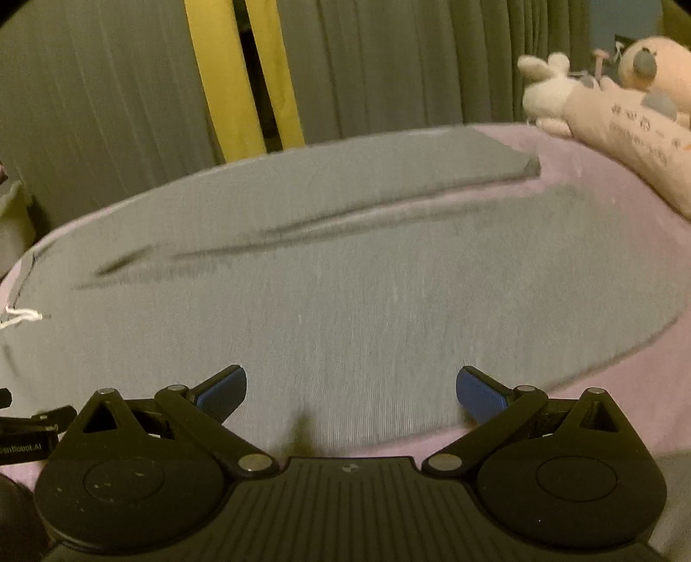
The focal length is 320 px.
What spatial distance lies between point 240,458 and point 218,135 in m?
1.330

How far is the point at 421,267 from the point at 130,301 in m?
0.315

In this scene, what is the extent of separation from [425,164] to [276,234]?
0.246 metres

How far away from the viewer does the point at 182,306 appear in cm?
28.8

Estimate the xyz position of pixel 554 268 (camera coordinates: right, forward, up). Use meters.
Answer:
(0.194, 0.263, 0.024)

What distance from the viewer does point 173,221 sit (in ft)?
1.380

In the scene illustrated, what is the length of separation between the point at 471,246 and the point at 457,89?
1149 millimetres

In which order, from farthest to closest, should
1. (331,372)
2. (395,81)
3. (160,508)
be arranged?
(395,81), (331,372), (160,508)

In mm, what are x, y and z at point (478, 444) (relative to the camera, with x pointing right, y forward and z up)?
(28, 62, -34)

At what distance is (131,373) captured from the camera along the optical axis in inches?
9.34

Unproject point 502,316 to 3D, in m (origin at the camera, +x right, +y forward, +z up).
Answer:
(0.121, 0.237, -0.018)

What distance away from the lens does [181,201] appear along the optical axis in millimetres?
465

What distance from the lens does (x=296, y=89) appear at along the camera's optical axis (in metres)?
1.034

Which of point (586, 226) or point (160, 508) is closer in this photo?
point (160, 508)

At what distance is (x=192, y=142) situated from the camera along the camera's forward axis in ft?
3.569

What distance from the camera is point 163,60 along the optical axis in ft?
2.660

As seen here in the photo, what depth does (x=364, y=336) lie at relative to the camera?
24.4 centimetres

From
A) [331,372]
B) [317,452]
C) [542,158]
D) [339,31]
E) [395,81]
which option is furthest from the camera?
[395,81]

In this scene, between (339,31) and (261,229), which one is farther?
(339,31)

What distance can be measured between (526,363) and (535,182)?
29.7 centimetres

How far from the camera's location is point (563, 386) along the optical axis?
185 mm

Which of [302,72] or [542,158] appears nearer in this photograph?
[542,158]

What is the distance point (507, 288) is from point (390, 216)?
156 millimetres
